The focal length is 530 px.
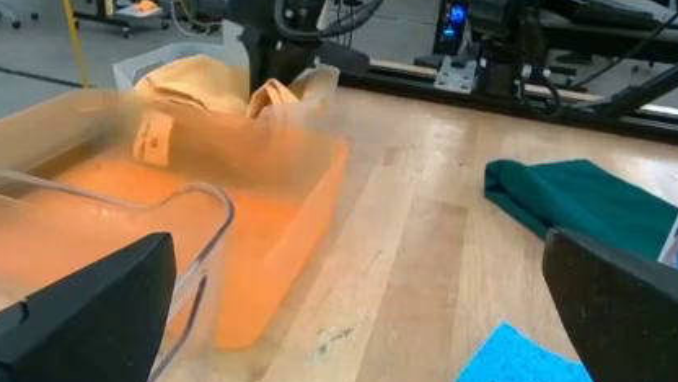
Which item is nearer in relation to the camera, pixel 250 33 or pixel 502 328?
pixel 502 328

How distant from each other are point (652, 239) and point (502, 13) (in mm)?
320

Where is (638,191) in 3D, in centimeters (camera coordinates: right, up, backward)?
(29.2, 0.0, -53.4)

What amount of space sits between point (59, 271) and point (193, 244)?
4.32 inches

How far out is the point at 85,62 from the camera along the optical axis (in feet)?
9.517

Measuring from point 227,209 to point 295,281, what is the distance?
146 millimetres

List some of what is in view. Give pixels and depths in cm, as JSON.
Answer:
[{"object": "translucent orange plastic bin", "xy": [108, 208], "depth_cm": 27.0}]

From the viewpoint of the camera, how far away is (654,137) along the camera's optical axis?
70.0 centimetres

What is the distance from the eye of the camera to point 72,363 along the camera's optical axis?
69 millimetres

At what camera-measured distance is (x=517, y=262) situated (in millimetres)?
421

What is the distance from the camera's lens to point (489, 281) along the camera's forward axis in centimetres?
39.6

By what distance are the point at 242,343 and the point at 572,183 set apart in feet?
1.230

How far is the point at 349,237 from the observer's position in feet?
1.398

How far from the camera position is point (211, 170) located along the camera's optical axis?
1.509 feet

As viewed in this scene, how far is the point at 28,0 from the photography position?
160.02 inches

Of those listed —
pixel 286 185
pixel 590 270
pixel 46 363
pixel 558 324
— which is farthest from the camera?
pixel 286 185

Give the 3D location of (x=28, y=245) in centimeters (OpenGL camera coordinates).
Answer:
(-18.5, -3.3, -30.5)

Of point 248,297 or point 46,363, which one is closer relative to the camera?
point 46,363
